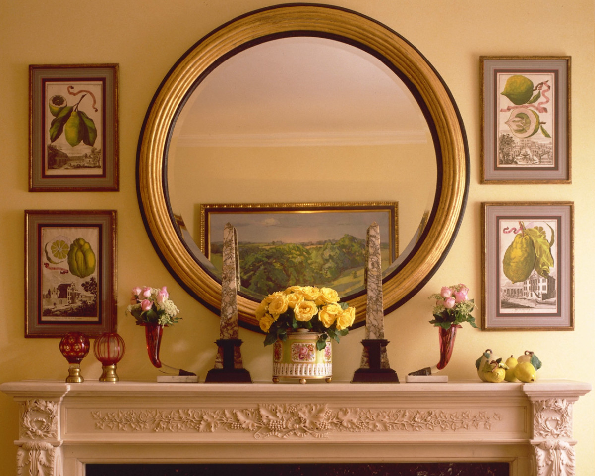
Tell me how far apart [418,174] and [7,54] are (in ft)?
6.60

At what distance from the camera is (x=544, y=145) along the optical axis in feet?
9.19

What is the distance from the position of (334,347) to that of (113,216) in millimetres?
1180

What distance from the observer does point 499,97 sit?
9.22 ft

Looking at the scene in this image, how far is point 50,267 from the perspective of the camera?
2.79 metres

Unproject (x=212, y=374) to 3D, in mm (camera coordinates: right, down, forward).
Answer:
(-357, 576, 2564)

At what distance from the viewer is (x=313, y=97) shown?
9.27 ft

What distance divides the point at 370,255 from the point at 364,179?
392mm

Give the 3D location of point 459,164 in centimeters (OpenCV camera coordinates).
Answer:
(74, -33, 277)

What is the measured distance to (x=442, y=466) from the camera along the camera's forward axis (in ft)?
8.41

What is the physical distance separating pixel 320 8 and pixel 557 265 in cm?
161

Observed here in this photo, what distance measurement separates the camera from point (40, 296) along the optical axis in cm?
278

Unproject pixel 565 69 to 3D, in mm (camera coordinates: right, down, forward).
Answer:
(1251, -787, 2826)

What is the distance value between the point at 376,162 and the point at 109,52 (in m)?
1.36

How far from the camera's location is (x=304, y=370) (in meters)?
2.48

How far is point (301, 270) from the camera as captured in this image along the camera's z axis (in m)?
2.76

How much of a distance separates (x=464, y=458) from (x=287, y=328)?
36.3 inches

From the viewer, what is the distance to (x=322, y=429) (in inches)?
97.7
